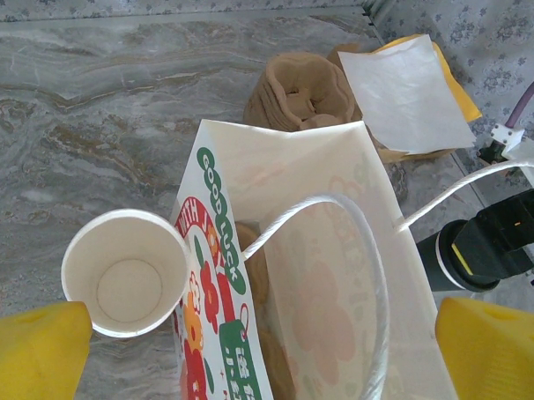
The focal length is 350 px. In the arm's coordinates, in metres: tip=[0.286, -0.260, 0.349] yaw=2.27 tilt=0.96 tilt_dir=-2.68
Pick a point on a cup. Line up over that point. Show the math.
Cup: pixel (125, 263)
Going straight down, the gripper lands at: (161, 354)
Gap right in the picture ≈ -0.049 m
Gap up in the picture ≈ 0.079 m
Picture right, in the arm's axes = (cos(yaw), sin(yaw)) = (cos(2.27), sin(2.27)) = (-0.644, 0.765)
Picture up, in the arm's axes = (-sin(yaw), cos(yaw)) = (-0.765, -0.644)
Move = gap right · picture right + gap up · picture up = -0.049 · (-0.644, 0.765) + 0.079 · (-0.765, -0.644) = (-0.029, -0.088) m
Target = tip + move = (0.286, -0.260) + (-0.029, -0.088) = (0.257, -0.348) m
Length of the move = √((-0.029)² + (-0.088)²) = 0.093 m
Already lined up (within 0.02 m)? 0.093 ≥ 0.02, so no
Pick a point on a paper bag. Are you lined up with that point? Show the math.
Paper bag: pixel (247, 173)
Going straight down, the gripper lands at: (161, 354)
Gap right in the picture ≈ 0.032 m
Gap up in the picture ≈ 0.118 m
Picture right, in the arm's axes = (cos(yaw), sin(yaw)) = (cos(2.27), sin(2.27)) = (-0.644, 0.765)
Picture up, in the arm's axes = (-sin(yaw), cos(yaw)) = (-0.765, -0.644)
Move = gap right · picture right + gap up · picture up = 0.032 · (-0.644, 0.765) + 0.118 · (-0.765, -0.644) = (-0.111, -0.052) m
Target = tip + move = (0.286, -0.260) + (-0.111, -0.052) = (0.175, -0.312) m
Length of the move = √((-0.111)² + (-0.052)²) = 0.123 m
Lined up (within 0.02 m)? 0.123 ≥ 0.02, so no
